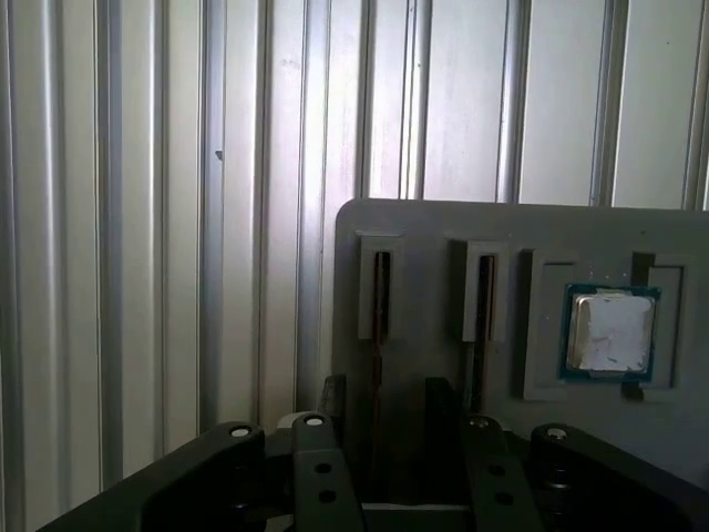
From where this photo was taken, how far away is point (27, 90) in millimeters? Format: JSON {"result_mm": 167}
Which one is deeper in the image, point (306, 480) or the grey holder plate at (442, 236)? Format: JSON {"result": "grey holder plate at (442, 236)"}
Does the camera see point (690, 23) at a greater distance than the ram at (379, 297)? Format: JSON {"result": true}
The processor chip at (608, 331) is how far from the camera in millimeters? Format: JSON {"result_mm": 162}
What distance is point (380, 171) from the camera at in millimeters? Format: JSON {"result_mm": 174}
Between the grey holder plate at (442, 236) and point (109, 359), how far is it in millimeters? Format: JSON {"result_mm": 143}
